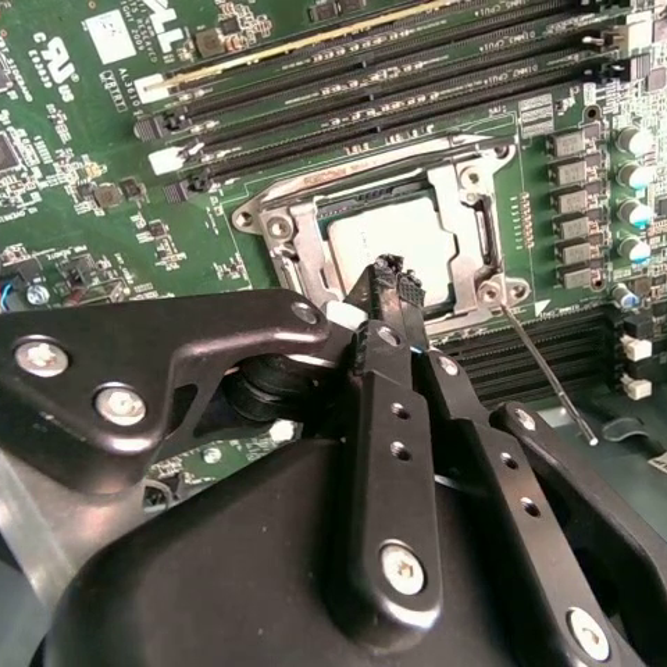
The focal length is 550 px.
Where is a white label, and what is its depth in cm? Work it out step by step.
Pixel: (110, 34)
Edge pixels: (94, 44), (128, 30)
Size in the image = sqrt((128 - 94)^2 + (44 - 30)^2) = 37 px
True size ≈ 1.2 cm
Distance from the camera = focal length * true size / size in the image = 550 * 1.2 / 37 = 17.8 cm
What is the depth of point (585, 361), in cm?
23.4
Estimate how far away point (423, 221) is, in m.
0.196
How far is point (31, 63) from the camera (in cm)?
17.3
